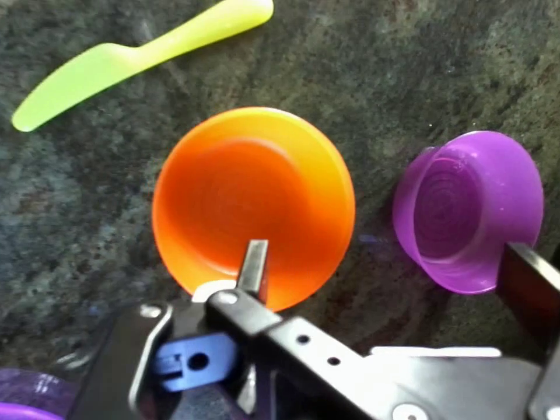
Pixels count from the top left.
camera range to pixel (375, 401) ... 2.8 inches
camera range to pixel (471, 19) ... 13.1 inches
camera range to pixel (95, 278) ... 10.9 inches
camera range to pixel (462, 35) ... 13.1 inches
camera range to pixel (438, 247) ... 13.9 inches
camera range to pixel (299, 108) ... 11.9 inches
